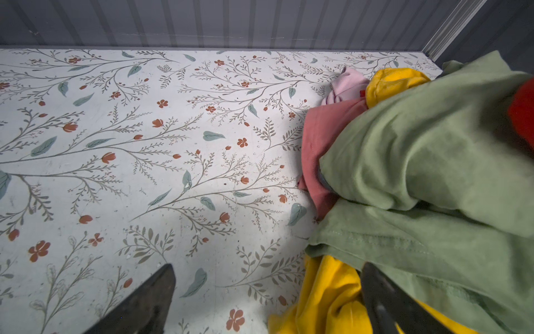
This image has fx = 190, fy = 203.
Pulling the green cloth at (427, 166) to centre it in the picture: is the leading edge its right or left side?
(A) left
(B) right
Answer: A
Suppose the image is mirrored across its horizontal midline. Is the green cloth at (427, 166) then right or left of centre?
(A) right
(B) left
Answer: A
